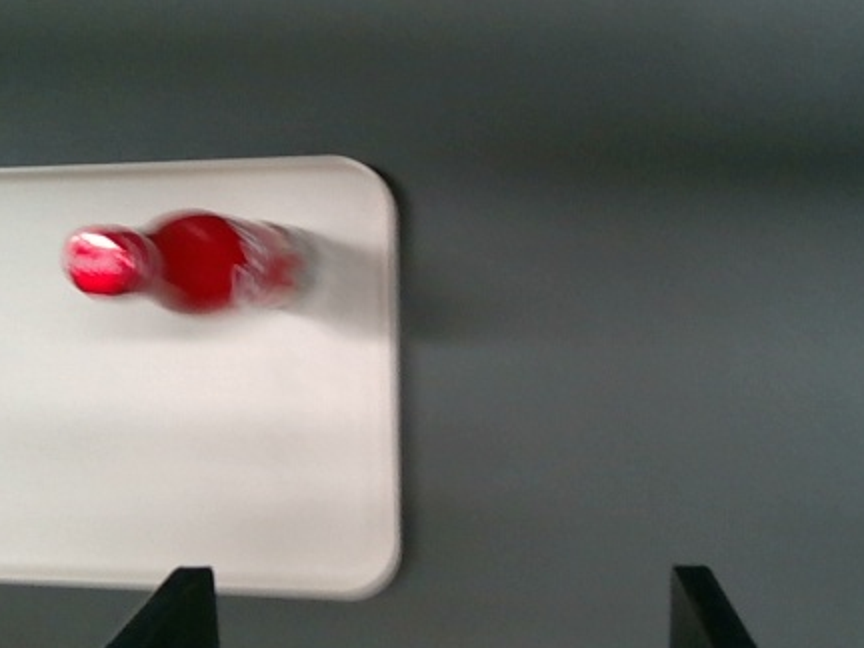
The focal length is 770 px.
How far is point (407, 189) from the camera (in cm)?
46.2
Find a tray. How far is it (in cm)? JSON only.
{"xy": [75, 455], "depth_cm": 49.1}
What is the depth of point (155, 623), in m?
0.117
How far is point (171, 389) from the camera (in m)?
0.483
